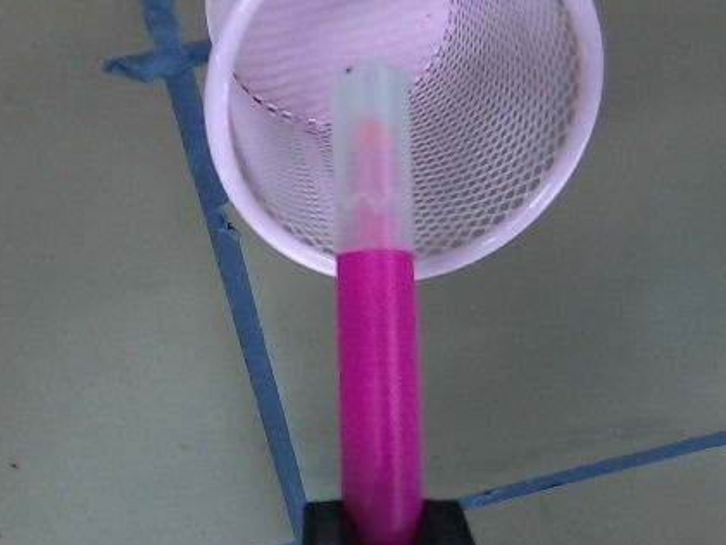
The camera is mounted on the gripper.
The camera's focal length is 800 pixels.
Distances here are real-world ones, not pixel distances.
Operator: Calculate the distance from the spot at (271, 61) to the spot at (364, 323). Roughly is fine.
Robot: Roughly 135mm.
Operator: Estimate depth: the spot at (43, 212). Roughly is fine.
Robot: Roughly 274mm.
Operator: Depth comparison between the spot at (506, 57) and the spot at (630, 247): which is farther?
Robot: The spot at (630, 247).
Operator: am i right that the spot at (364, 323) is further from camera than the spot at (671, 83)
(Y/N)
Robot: N.
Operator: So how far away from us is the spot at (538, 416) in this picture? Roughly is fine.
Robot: Roughly 376mm.
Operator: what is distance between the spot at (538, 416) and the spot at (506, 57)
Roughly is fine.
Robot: Roughly 203mm.
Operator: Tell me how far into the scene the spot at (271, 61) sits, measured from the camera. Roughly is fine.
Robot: Roughly 258mm.
